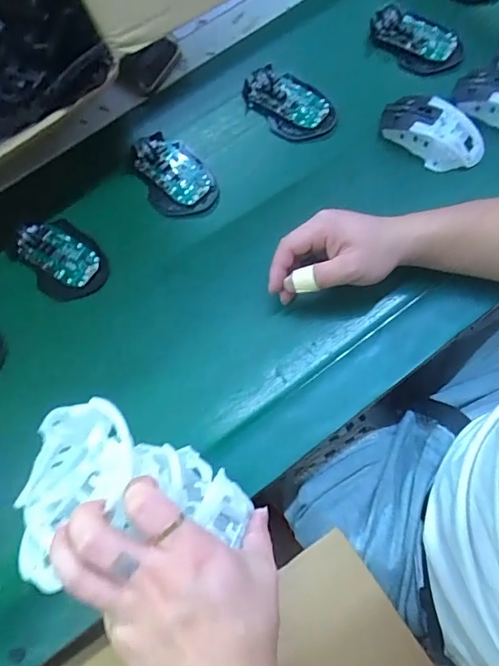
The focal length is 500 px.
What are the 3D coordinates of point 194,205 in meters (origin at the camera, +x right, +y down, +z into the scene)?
(-0.060, -0.140, 0.551)

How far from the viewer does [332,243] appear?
0.449 meters

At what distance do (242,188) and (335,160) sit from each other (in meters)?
0.109

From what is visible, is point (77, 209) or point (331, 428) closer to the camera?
point (331, 428)

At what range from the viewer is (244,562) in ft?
0.993

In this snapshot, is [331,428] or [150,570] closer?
[150,570]

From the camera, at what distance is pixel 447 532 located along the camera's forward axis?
0.413 metres

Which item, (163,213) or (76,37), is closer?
(76,37)

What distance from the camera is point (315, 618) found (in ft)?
1.365

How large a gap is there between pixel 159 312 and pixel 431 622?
40.6cm

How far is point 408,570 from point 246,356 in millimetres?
261

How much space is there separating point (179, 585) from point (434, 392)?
0.406 m

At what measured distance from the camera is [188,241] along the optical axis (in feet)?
1.787

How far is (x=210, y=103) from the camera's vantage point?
601 millimetres

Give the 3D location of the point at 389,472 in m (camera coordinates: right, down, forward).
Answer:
(0.146, 0.146, 0.512)

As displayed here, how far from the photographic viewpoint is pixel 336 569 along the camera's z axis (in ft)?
1.477

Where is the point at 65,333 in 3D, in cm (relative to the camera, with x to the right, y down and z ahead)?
(-18.9, 0.0, 51.9)

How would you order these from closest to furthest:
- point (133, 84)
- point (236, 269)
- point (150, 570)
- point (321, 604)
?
point (150, 570) < point (321, 604) < point (236, 269) < point (133, 84)

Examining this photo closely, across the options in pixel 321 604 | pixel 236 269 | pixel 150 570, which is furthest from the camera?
pixel 236 269

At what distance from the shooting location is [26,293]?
1.770 feet

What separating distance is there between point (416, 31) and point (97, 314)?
49.3cm

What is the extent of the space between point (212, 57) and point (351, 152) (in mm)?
222

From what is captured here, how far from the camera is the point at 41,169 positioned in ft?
1.961
